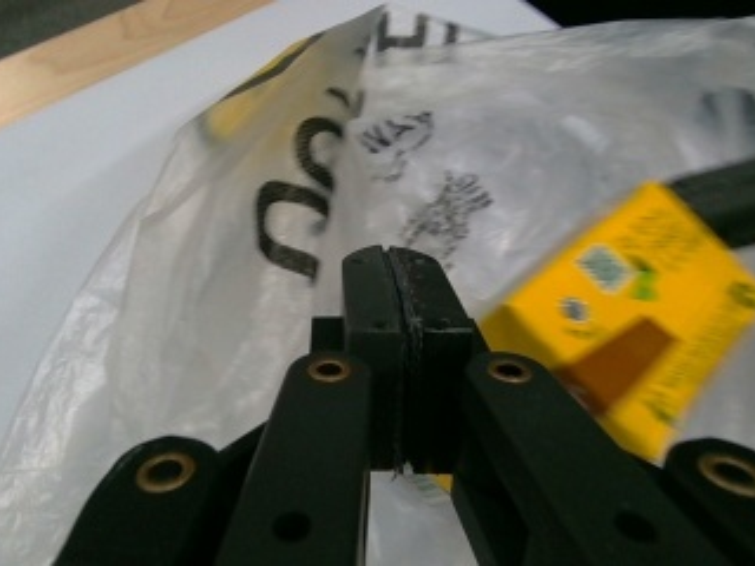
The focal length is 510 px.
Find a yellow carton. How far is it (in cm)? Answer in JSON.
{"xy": [631, 312], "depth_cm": 10.6}
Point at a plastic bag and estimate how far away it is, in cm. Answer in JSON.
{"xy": [237, 284], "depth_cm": 19.9}
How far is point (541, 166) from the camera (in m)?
0.255
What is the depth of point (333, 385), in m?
0.071
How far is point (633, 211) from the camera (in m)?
0.120
